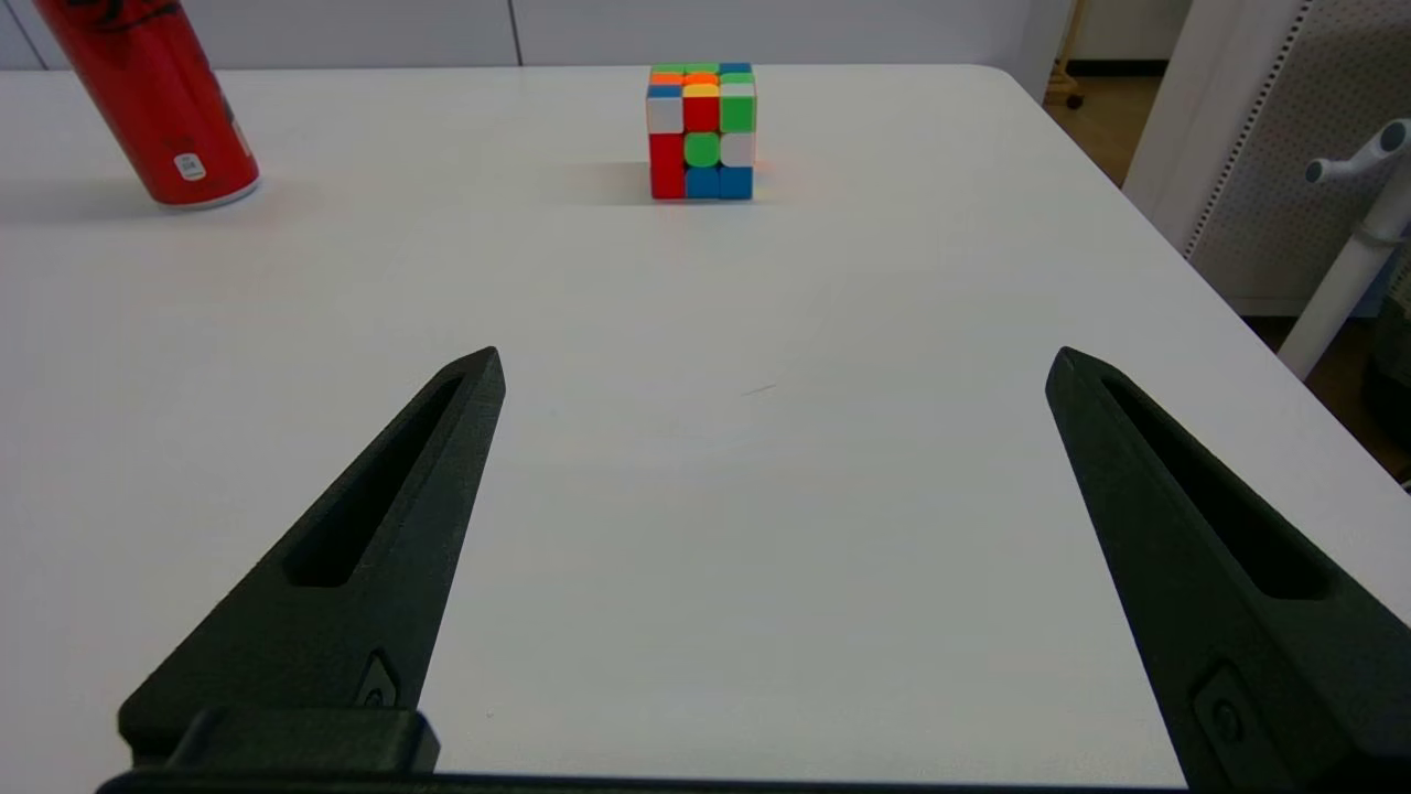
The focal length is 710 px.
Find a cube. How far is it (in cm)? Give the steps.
Position in the image: (702, 95)
Edge pixels: (701, 62), (702, 198)
Size in pixels = sqrt((702 - 701)^2 + (198 - 62)^2) = 136 px
True size: about 8.0 cm
Distance = focal length * true size / size in pixels = 710 * 8.0 / 136 = 41.8 cm
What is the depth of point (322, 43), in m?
0.617
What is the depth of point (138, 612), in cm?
23.0
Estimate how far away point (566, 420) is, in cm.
29.9
